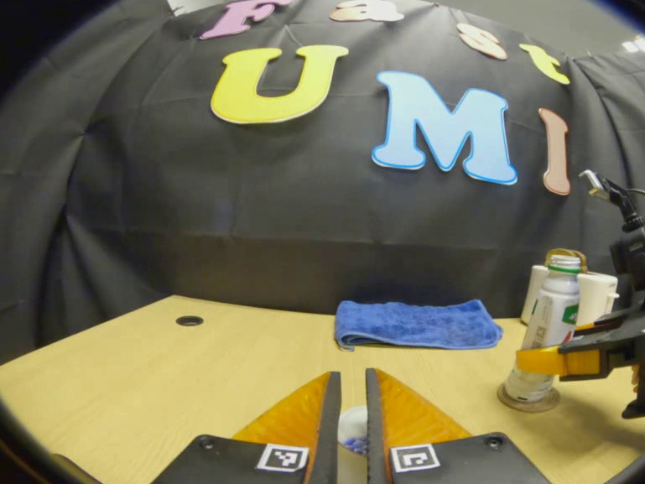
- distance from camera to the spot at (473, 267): 22.7 inches
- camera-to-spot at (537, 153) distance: 21.9 inches
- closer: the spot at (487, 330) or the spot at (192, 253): the spot at (487, 330)
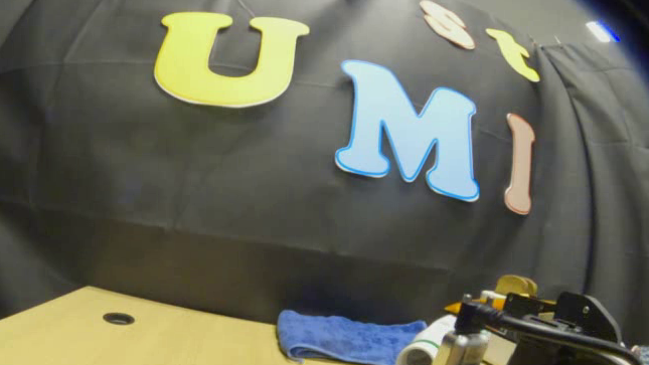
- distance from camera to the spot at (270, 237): 25.1 inches
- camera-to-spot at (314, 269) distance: 25.8 inches
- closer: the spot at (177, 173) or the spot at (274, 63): the spot at (177, 173)
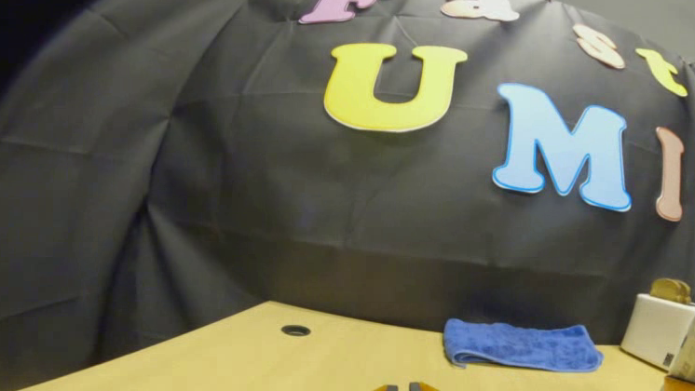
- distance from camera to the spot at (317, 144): 28.2 inches
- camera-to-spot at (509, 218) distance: 23.1 inches
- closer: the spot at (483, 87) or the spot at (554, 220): the spot at (554, 220)
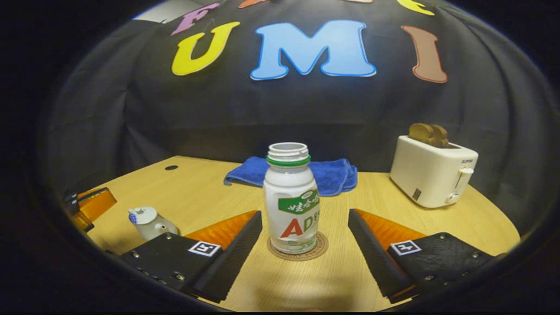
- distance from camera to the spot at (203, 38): 18.2 inches
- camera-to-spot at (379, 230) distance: 3.8 inches
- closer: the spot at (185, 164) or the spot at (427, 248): the spot at (427, 248)
